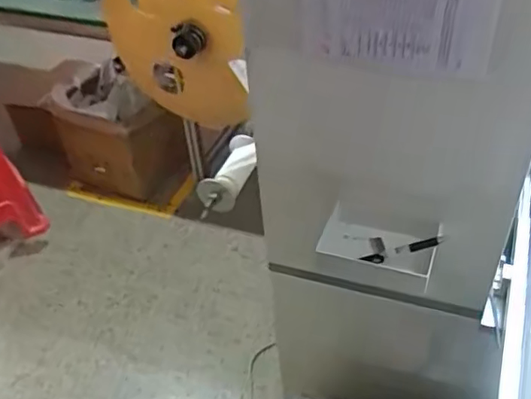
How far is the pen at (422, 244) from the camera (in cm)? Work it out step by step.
Edges: (394, 251), (445, 239)
Actual size parallel to the image plane ≈ 7.1 cm
Size in the image = sqrt((445 - 394)^2 + (251 - 239)^2) = 52 px
Focal length ≈ 560 px
Depth = focal length * actual size / size in the image = 560 * 7.1 / 52 = 76.5 cm
